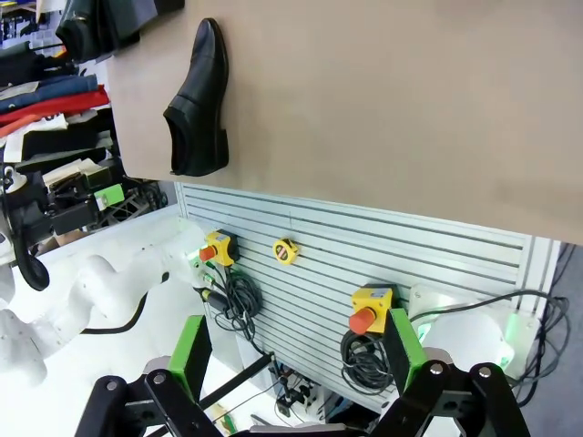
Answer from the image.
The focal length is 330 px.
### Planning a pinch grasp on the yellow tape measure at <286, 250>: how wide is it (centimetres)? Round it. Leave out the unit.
6

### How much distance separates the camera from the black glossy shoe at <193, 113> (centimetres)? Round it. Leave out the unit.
49

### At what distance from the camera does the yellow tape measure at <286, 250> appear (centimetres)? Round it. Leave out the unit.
75

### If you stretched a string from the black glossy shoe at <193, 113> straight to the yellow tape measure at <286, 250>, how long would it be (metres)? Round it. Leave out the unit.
0.38

